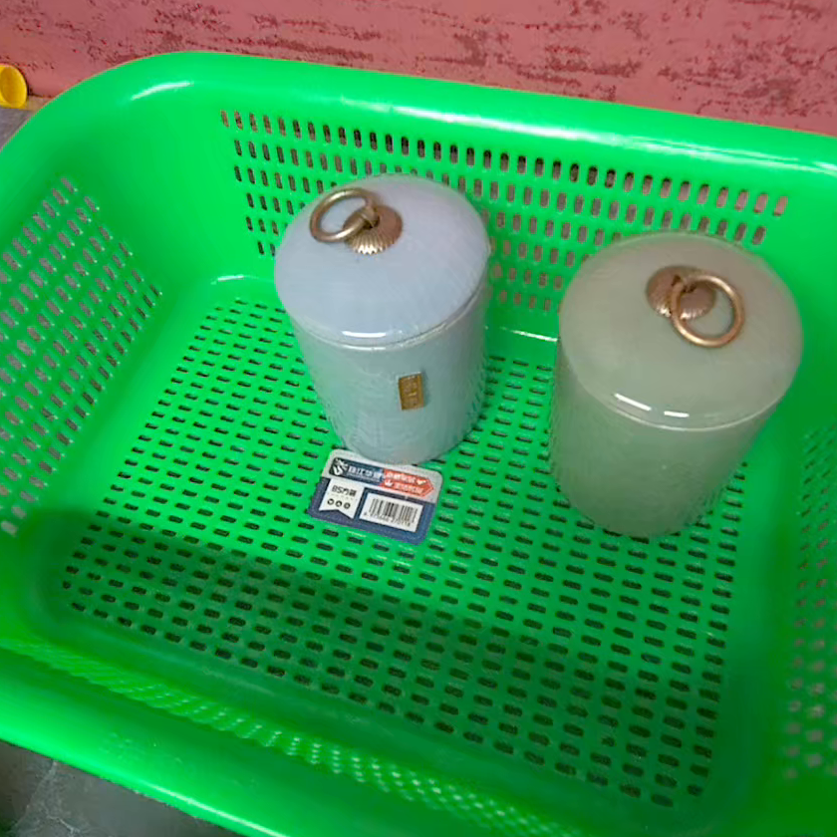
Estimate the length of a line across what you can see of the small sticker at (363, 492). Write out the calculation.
True span: about 5.5 cm
Edge pixels: (319, 481), (434, 511)
Apparent span = sqrt((434 - 319)^2 + (511 - 481)^2) = 119 px
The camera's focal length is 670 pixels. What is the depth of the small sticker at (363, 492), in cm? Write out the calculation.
Distance from the camera = focal length * true span / apparent span = 670 * 5.5 / 119 = 31.0 cm
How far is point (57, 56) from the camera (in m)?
0.462
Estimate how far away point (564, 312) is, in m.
0.233
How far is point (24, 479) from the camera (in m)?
0.290
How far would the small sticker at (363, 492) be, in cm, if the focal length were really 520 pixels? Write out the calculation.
Distance from the camera = focal length * true span / apparent span = 520 * 5.5 / 119 = 24.0 cm
